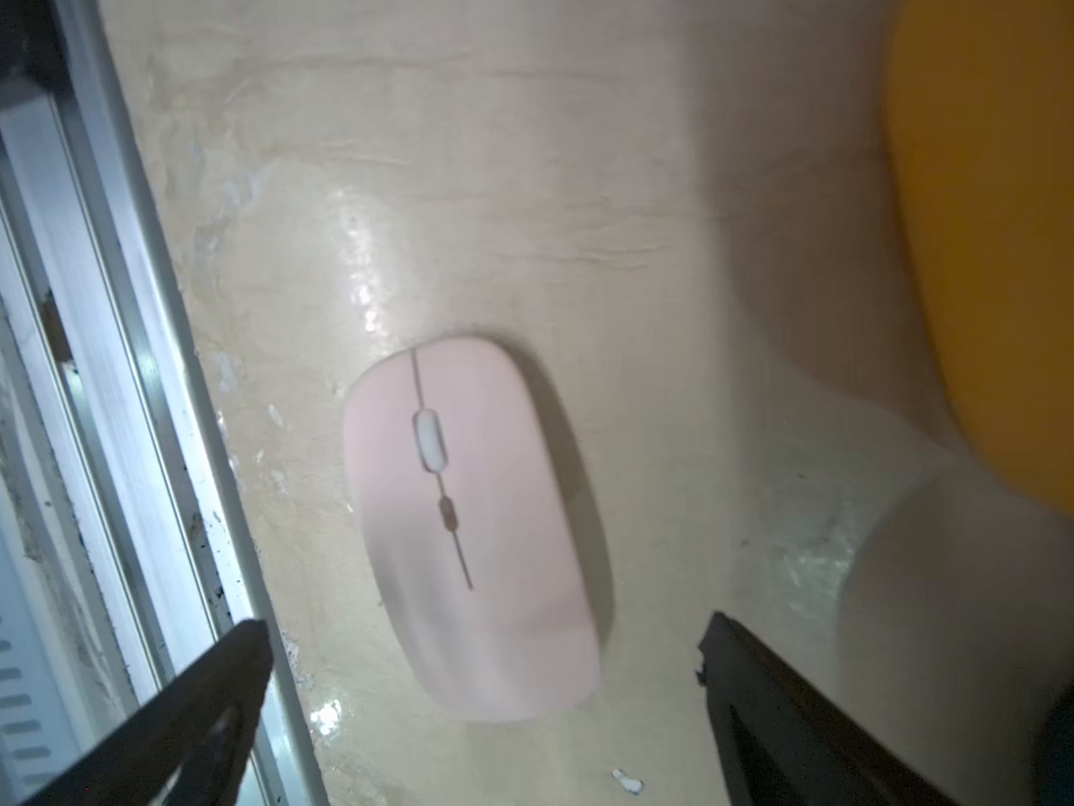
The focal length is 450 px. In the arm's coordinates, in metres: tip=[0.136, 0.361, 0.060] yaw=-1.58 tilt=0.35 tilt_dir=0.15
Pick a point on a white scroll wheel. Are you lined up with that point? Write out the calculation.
White scroll wheel: at (427, 418)
Where the gripper would land: (494, 574)
Offset right in the image: about -0.019 m
Offset up in the image: about 0.042 m
Image right, in the arm's axes = (cos(yaw), sin(yaw)) = (cos(-1.58), sin(-1.58)) = (-0.009, -1.000)
Image up, in the arm's axes = (-sin(yaw), cos(yaw)) = (1.000, -0.009)
Move = offset right * image right + offset up * image up = -0.019 * (-0.009, -1.000) + 0.042 * (1.000, -0.009) = (0.042, 0.019) m
New position = tip + move = (0.136, 0.361) + (0.042, 0.019) = (0.178, 0.380) m
Length of the move = sqrt(0.042^2 + 0.019^2) = 0.046 m
Lined up (within 0.02 m)? 0.046 >= 0.02, so no
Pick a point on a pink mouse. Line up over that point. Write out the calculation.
Pink mouse: at (454, 491)
Where the gripper would land: (494, 574)
Offset right in the image: about -0.011 m
Offset up in the image: about 0.022 m
Image right, in the arm's axes = (cos(yaw), sin(yaw)) = (cos(-1.58), sin(-1.58)) = (-0.009, -1.000)
Image up, in the arm's axes = (-sin(yaw), cos(yaw)) = (1.000, -0.009)
Move = offset right * image right + offset up * image up = -0.011 * (-0.009, -1.000) + 0.022 * (1.000, -0.009) = (0.022, 0.011) m
New position = tip + move = (0.136, 0.361) + (0.022, 0.011) = (0.158, 0.372) m
Length of the move = sqrt(0.022^2 + 0.011^2) = 0.025 m
Already lined up (within 0.02 m)? 0.025 >= 0.02, so no
